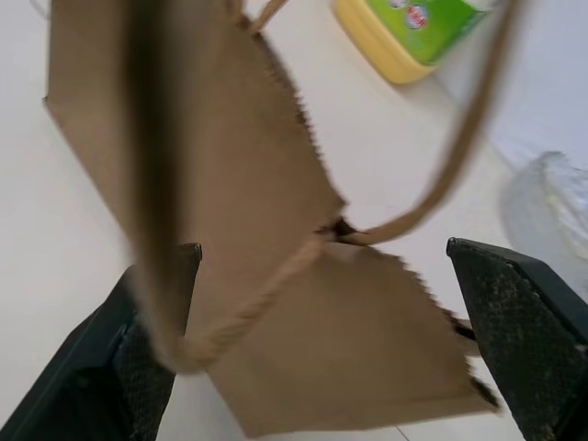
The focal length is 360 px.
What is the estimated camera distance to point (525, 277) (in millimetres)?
71

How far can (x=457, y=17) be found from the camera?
33.2cm

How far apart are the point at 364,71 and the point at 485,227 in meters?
0.21

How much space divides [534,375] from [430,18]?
36.5 centimetres

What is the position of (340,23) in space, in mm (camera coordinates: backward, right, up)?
(-412, 57, 226)

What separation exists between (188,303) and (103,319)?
0.03 m

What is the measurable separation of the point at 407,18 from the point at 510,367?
369 millimetres

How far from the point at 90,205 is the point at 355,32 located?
0.34 meters

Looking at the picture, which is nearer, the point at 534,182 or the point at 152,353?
the point at 152,353

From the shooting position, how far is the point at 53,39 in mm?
145

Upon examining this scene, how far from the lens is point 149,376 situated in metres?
0.07

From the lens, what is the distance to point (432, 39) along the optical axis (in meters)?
0.35

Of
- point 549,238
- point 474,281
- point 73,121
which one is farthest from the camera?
point 549,238

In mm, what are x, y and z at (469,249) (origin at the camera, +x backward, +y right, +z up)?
(-91, 45, -7)

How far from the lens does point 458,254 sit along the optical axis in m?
0.10

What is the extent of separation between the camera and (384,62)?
1.296ft

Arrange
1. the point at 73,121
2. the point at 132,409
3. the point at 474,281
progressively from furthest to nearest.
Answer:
the point at 73,121, the point at 474,281, the point at 132,409

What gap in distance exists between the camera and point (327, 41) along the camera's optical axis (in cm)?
38.3

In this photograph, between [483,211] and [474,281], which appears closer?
[474,281]

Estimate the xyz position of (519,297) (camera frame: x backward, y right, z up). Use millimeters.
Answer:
(-72, 46, -15)

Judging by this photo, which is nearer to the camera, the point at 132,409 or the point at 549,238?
the point at 132,409

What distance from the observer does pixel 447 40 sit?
351 mm

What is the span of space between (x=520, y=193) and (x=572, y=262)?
85 mm
